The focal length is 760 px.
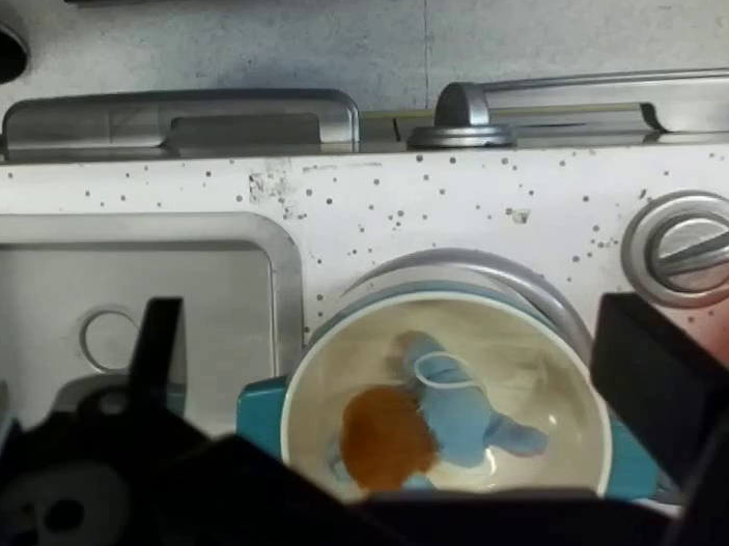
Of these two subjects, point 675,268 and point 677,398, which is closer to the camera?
point 677,398

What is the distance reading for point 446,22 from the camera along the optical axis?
0.897m

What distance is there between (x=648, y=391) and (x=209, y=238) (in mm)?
266

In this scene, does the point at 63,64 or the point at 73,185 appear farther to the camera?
the point at 63,64

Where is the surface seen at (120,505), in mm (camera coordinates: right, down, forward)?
(-33, 32, 103)

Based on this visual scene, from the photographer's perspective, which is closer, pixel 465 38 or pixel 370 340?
pixel 370 340

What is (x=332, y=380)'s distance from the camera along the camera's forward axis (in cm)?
33.0

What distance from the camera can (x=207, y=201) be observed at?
36.8 centimetres

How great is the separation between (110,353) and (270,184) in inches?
6.90

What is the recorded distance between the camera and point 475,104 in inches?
15.08

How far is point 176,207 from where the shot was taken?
14.57 inches

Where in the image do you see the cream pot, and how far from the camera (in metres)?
[541,353], 0.310 metres

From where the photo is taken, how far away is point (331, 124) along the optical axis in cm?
47.2

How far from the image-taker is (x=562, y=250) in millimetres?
364

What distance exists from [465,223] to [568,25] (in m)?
0.619

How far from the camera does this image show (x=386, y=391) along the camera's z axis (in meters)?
0.338

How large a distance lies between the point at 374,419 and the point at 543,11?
2.288ft

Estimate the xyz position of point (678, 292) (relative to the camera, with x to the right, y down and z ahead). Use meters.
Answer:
(0.137, 0.008, 0.359)
